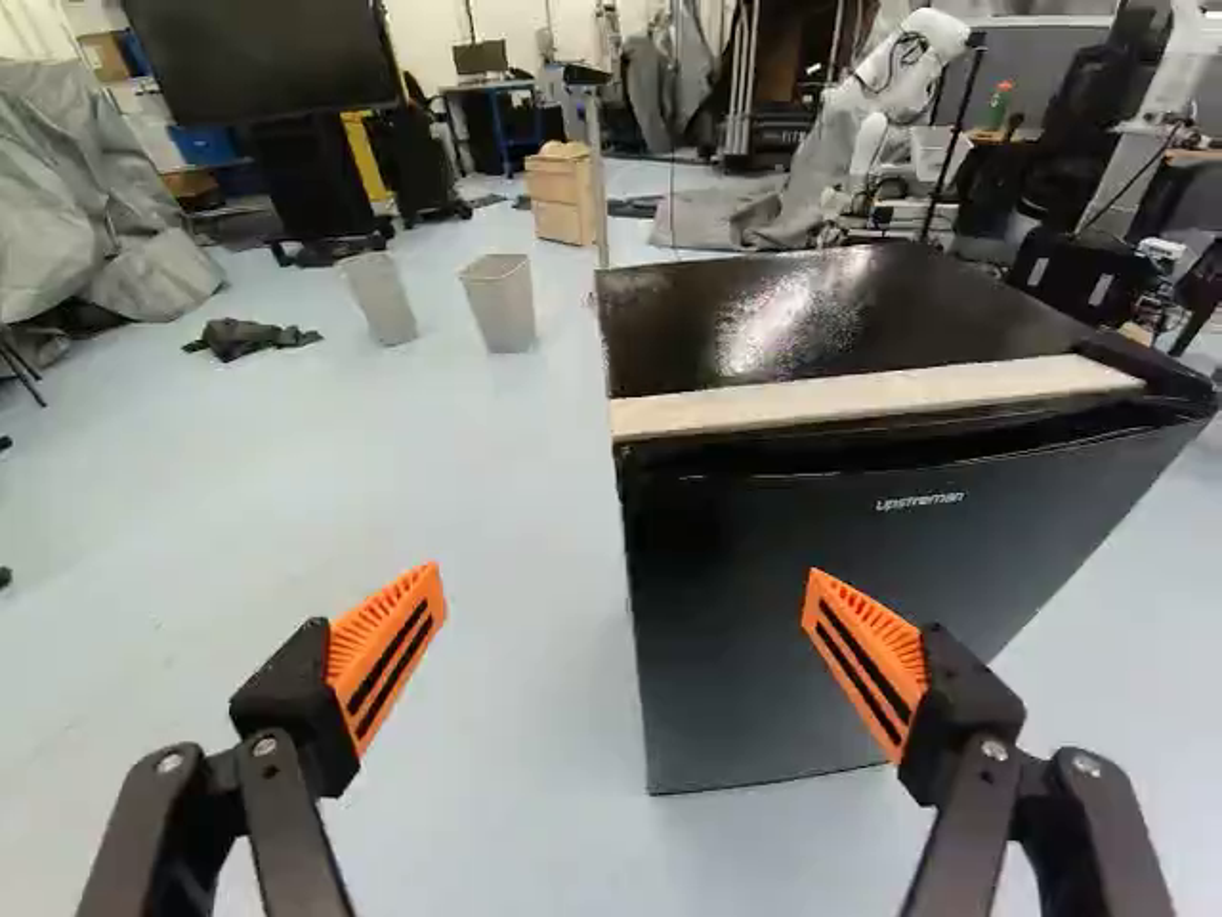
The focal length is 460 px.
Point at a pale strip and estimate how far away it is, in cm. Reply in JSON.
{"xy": [869, 400], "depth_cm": 35.2}
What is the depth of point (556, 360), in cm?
211.9
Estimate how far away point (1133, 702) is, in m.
0.891
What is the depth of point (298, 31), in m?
2.506
